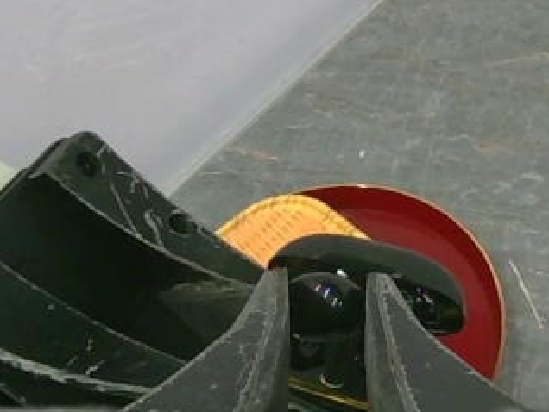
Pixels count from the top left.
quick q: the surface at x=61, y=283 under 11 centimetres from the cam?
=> no
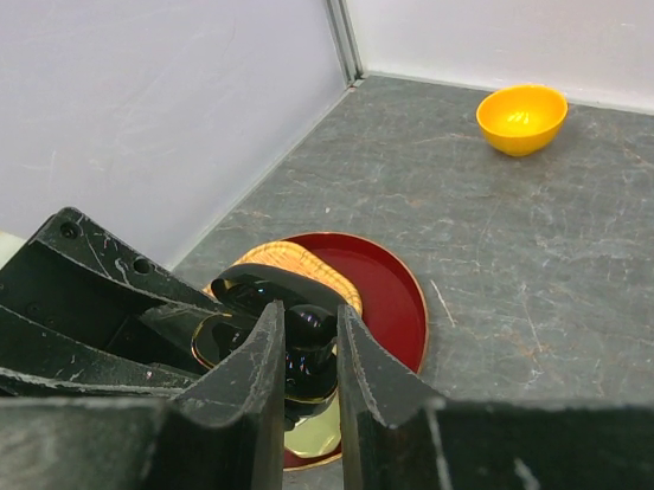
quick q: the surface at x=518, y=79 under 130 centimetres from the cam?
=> yes
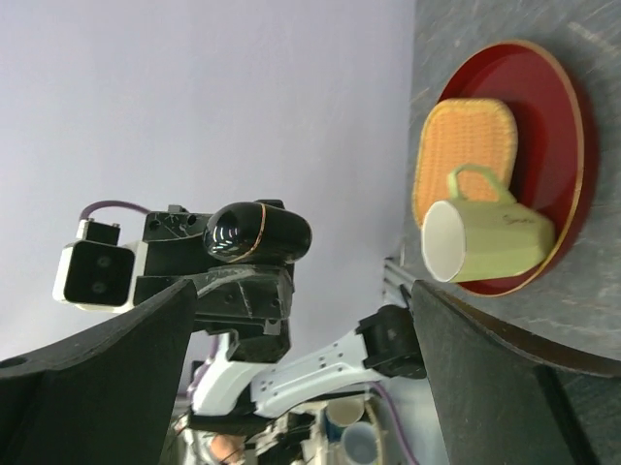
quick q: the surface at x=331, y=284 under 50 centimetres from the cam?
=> no
